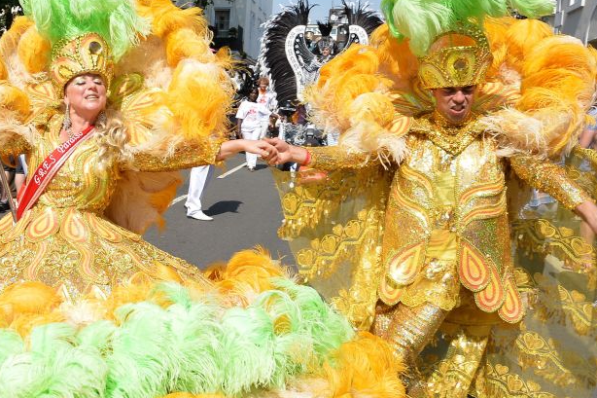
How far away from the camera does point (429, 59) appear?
3.24m

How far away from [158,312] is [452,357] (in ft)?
5.80

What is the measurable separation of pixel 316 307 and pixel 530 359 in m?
1.42

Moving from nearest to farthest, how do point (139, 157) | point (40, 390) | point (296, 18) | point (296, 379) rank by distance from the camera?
point (40, 390)
point (296, 379)
point (139, 157)
point (296, 18)

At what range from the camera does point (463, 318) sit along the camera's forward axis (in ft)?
11.6

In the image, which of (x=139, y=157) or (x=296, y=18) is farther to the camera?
(x=296, y=18)

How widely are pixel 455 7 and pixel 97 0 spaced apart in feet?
5.31

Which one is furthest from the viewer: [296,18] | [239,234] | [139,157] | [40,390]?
[239,234]

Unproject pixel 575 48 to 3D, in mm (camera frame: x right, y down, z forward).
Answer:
(1342, -736, 3447)

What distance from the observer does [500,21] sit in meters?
3.69

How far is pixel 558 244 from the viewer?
3.58m

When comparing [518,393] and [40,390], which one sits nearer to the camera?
[40,390]

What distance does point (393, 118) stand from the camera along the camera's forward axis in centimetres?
342

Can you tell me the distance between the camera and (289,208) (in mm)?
3745

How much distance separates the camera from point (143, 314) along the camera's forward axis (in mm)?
2396

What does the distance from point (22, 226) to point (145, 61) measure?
106 centimetres

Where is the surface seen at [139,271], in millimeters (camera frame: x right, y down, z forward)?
(-701, 322, 2951)

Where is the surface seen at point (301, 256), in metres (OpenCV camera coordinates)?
(0.02, 0.32, 3.79)

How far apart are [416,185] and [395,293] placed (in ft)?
1.73

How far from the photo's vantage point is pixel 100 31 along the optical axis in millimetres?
3035

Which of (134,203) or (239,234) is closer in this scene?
(134,203)

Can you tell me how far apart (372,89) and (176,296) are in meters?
1.59

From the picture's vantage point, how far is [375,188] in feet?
12.2
